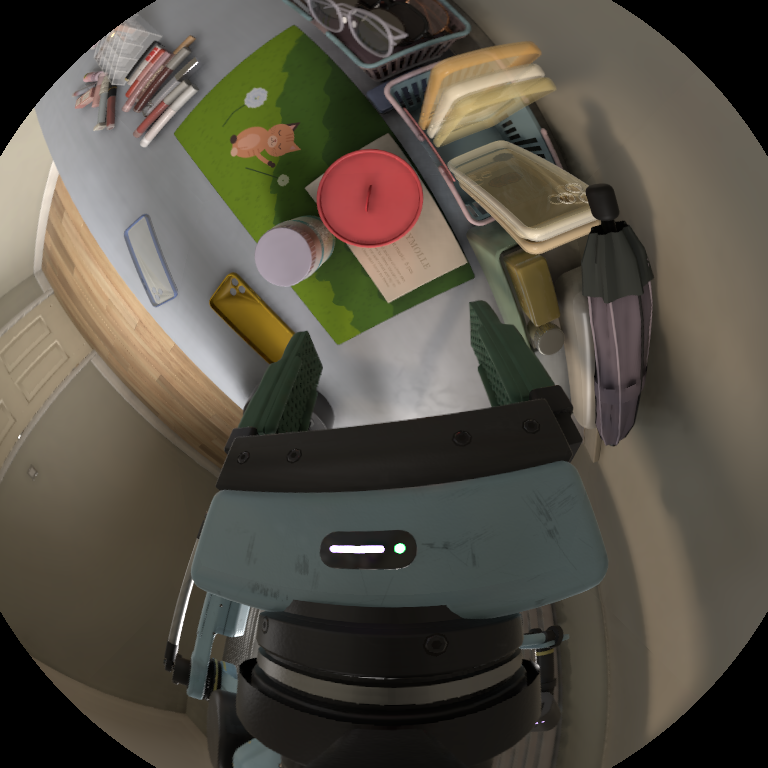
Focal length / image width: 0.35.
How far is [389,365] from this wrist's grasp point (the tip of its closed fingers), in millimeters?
235

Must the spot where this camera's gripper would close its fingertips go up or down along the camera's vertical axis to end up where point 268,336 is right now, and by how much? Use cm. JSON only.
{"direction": "up", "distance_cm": 4.2}

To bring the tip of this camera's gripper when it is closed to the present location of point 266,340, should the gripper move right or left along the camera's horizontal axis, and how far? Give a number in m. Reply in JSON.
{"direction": "left", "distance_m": 0.177}

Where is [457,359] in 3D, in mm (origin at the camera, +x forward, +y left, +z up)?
(370, -104, 35)

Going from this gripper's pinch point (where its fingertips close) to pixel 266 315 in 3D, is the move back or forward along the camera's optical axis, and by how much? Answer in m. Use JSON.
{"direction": "forward", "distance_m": 0.189}

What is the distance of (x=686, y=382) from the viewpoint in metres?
0.119

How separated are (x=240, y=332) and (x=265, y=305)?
72 mm

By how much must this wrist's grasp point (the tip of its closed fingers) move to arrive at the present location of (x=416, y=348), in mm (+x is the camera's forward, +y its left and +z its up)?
(213, -41, 21)

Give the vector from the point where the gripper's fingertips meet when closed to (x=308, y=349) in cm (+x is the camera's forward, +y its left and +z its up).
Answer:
(-0.5, 4.6, -0.8)

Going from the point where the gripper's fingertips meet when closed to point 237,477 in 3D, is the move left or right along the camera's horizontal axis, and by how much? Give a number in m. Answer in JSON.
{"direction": "left", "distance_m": 0.045}

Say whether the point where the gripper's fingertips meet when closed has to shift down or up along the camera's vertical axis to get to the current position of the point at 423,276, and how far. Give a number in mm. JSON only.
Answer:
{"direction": "up", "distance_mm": 92}

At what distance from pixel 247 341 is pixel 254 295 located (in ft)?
0.265

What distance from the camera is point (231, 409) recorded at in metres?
1.644

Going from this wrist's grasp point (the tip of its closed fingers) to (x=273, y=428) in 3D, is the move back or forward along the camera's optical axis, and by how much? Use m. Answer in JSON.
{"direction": "back", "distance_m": 0.056}

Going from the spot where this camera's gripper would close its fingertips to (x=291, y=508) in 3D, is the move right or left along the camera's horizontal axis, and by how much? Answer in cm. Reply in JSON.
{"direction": "left", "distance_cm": 2.5}

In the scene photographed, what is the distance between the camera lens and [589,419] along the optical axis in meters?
0.224

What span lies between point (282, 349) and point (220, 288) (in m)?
0.131

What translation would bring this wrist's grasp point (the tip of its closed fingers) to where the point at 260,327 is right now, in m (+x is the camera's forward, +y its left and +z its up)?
(0.202, 0.181, 0.054)

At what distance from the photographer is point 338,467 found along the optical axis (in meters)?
0.062

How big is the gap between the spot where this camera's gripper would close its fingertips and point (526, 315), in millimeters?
140
